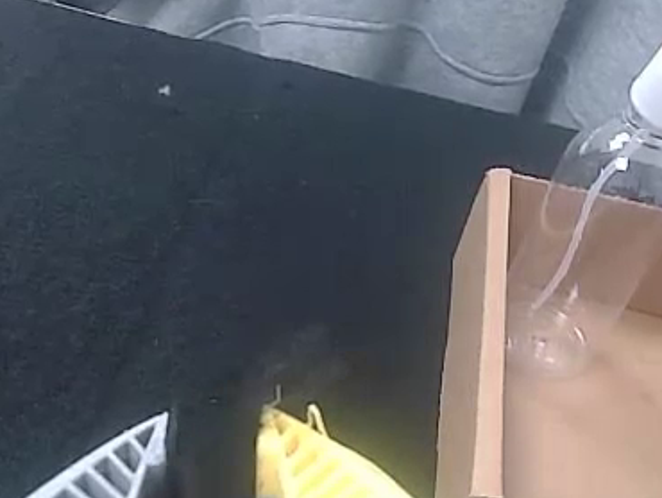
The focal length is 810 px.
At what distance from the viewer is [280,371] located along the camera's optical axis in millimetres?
286

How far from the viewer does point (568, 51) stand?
0.581m

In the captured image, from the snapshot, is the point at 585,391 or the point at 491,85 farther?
the point at 491,85

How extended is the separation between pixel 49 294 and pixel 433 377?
0.144m

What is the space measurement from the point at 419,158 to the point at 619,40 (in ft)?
0.734

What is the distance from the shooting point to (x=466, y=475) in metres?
0.217

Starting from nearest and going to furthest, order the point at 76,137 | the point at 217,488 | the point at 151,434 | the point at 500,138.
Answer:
the point at 151,434, the point at 217,488, the point at 76,137, the point at 500,138

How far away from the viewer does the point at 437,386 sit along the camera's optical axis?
296 mm

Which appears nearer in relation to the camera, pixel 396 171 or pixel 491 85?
pixel 396 171

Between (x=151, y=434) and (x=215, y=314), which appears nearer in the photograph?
(x=151, y=434)

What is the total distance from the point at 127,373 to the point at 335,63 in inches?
14.40

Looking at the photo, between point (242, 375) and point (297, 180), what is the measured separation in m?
0.118

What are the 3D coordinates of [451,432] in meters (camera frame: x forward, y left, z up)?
(0.253, -0.037, -0.057)

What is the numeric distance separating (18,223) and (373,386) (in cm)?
15.2

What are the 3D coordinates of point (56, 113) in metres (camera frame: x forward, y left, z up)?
(0.369, 0.127, 0.062)

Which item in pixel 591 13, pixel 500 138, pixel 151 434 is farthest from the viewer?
pixel 591 13

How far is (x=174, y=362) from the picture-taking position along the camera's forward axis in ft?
0.914

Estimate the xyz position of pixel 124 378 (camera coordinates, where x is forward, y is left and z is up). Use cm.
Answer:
(26.9, 7.0, -4.4)

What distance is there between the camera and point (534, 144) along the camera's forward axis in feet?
1.411

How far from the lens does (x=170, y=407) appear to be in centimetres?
26.5

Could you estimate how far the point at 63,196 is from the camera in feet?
1.081

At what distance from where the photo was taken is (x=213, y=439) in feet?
0.848

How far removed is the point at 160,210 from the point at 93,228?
0.029 m
